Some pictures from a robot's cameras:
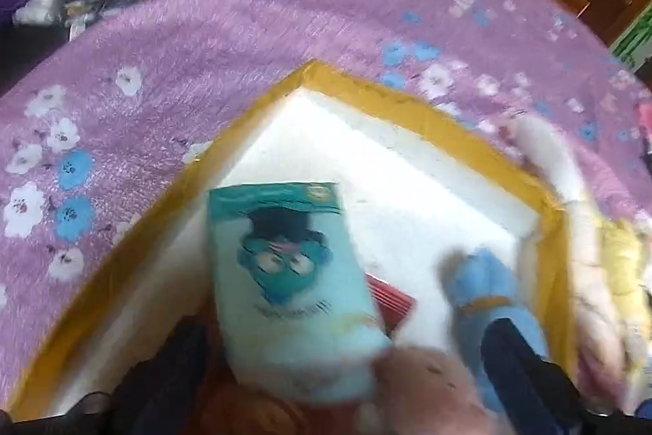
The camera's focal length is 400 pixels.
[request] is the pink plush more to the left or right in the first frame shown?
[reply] Right.
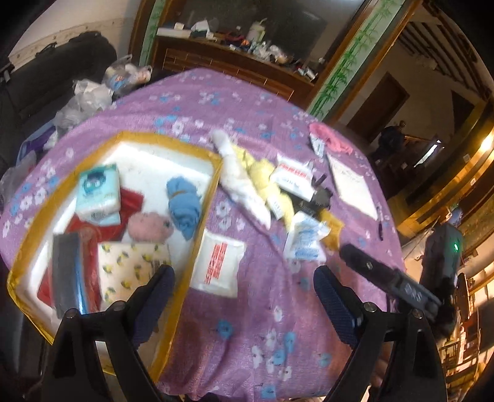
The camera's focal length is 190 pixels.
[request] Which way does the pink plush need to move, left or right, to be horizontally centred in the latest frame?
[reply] Right.
